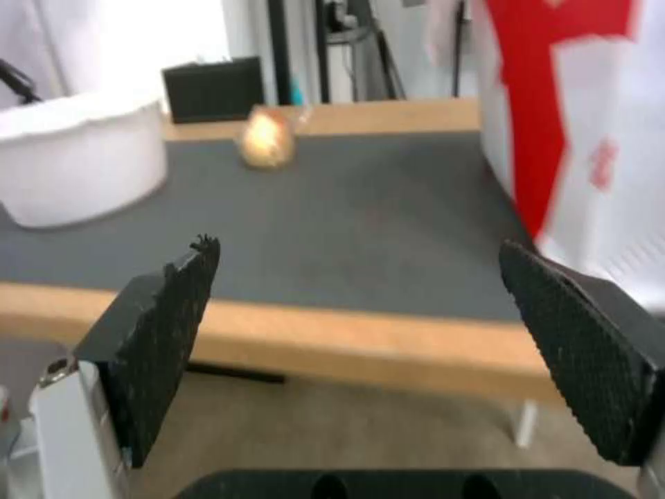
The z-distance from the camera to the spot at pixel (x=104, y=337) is 3.0 inches.
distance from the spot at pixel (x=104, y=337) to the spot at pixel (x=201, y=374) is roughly 55.6 inches
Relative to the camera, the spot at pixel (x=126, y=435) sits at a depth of 2.9 inches.
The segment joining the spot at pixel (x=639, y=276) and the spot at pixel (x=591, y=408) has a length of 8.4 inches.
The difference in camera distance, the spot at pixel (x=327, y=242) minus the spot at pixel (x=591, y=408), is 10.9 inches.
